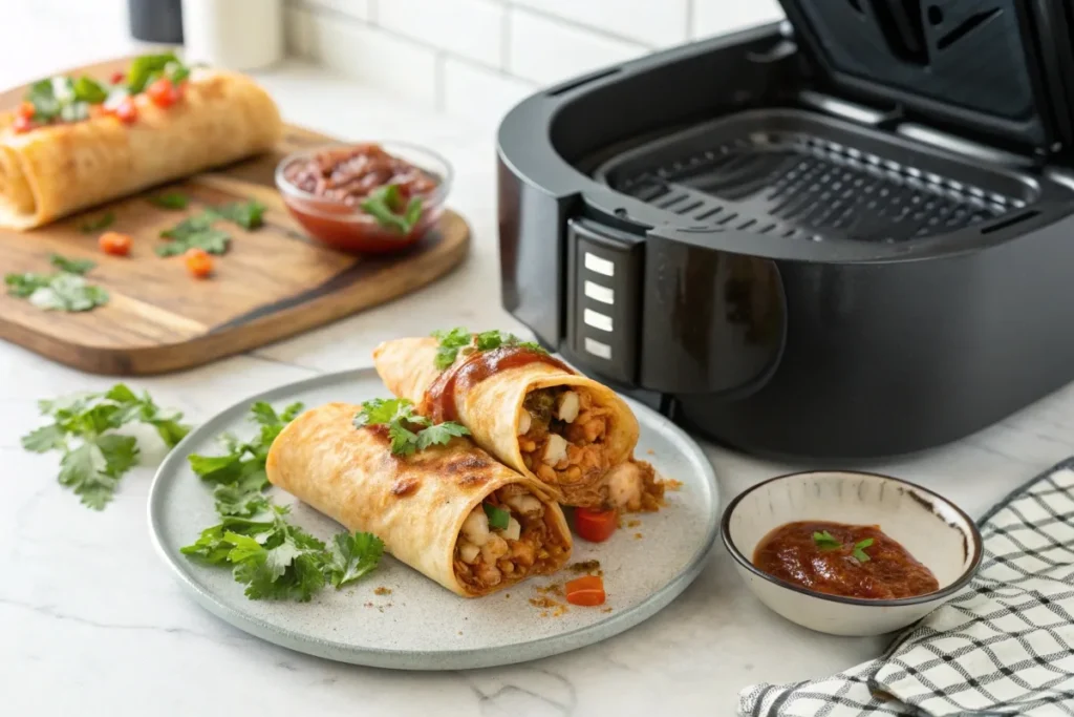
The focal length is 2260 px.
length estimate for the chopped cilantro garnish near (406, 426): 4.9 cm
true length of the white ceramic bowl near (855, 507): 10.9 cm
the speckled gray plate vs the golden-brown tortilla near (396, 487) bigger: The speckled gray plate
the cilantro sprig near (269, 525) depth: 97.4 cm
the golden-brown tortilla near (396, 487) to the cilantro sprig near (269, 525) straight line: 6.1 cm
